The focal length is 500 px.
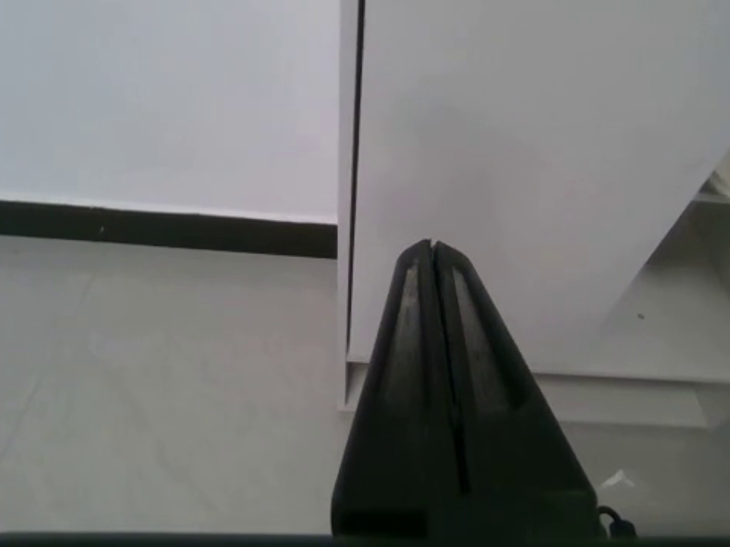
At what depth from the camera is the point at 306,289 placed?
22.82 inches

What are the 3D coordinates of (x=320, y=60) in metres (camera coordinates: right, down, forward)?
(-0.040, -0.190, 0.442)

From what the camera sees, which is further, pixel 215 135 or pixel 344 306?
pixel 215 135

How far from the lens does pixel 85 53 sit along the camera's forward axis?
453 mm

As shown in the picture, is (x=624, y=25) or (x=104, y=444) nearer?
(x=624, y=25)

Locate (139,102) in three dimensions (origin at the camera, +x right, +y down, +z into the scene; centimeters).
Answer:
(-21.5, -16.3, 48.2)

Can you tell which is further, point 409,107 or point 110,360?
point 110,360

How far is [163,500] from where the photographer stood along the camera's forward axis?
17.62 inches

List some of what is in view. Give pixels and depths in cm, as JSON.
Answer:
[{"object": "floor", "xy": [107, 379], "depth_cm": 51.1}]

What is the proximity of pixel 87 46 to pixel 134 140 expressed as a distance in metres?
0.093

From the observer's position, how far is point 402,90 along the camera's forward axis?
9.11 inches

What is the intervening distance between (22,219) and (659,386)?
29.20 inches

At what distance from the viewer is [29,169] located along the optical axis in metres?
0.544

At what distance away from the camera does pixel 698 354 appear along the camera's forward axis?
1.441ft

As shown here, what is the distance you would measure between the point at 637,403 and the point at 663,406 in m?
0.029

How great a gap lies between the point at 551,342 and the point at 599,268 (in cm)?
9.0

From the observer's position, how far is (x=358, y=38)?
0.703 ft

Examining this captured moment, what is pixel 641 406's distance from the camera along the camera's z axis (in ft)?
1.680
